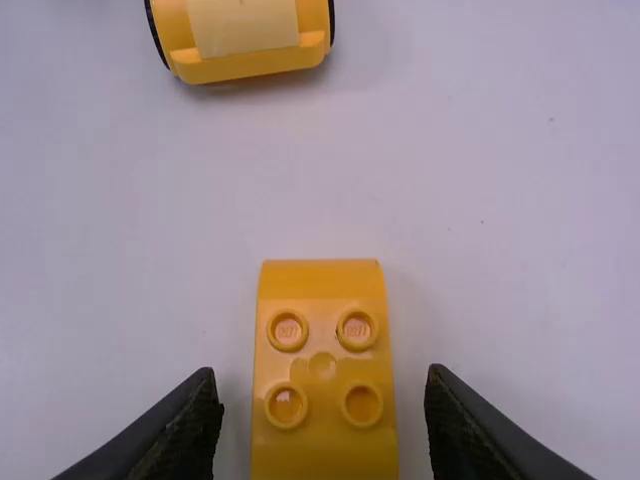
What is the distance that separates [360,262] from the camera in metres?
0.10

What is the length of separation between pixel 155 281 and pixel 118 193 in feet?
0.11

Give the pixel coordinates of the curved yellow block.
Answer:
(324, 365)

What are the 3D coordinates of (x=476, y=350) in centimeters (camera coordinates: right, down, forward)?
(4.4, 3.1, 10.9)

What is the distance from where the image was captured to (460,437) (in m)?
0.07

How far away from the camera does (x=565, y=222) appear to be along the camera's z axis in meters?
0.12

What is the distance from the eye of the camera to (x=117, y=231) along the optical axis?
124mm

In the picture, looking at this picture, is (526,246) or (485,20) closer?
(526,246)

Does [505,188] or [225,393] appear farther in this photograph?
[505,188]

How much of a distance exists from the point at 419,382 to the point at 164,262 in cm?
8.2

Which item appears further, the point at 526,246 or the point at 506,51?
the point at 506,51

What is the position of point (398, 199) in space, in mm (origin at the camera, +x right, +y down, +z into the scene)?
(26, -13, 128)

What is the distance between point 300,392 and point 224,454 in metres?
0.04

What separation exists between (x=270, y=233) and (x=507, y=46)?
12.1cm

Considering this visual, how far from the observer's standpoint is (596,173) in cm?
13.2

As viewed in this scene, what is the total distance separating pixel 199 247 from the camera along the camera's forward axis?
0.399 feet

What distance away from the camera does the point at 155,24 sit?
124mm

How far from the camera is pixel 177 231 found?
0.406 ft
